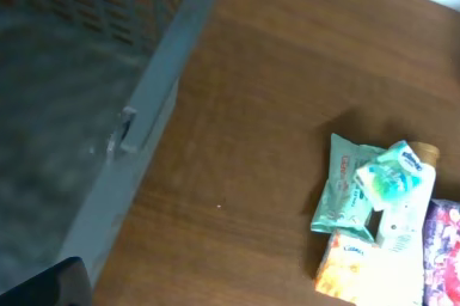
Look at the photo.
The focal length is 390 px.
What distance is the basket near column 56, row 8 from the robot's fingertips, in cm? approximately 44.8 cm
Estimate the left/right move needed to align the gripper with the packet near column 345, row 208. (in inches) right by 2.9 in
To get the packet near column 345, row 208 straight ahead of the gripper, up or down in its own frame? down
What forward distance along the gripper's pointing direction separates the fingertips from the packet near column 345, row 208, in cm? approximately 30.7 cm
